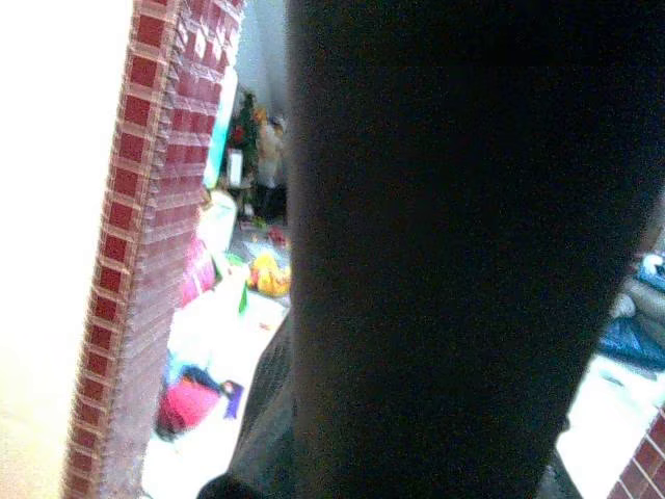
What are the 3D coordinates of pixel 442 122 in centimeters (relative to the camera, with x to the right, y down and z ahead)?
(1.3, -1.5, 5.2)

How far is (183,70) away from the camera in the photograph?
544 mm

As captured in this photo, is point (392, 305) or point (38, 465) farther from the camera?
point (38, 465)

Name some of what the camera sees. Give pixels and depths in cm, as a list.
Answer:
- dark broom handle [436, 261]: 5.7 cm

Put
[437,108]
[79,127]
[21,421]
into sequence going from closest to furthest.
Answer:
1. [437,108]
2. [79,127]
3. [21,421]

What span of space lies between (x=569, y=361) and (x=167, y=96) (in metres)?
0.565

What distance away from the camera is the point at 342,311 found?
63 mm

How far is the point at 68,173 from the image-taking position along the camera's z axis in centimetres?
58.3

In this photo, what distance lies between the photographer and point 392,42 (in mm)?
51

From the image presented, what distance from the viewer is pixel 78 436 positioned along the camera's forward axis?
692mm

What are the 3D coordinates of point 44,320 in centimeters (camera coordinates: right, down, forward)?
(-45.0, 11.9, 65.5)

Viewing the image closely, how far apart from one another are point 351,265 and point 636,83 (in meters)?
0.041

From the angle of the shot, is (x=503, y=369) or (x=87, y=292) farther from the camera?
(x=87, y=292)

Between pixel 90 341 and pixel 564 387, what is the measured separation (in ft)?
2.333

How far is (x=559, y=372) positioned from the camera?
0.063 metres

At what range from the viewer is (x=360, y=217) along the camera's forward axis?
0.058 meters

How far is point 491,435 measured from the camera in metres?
0.066
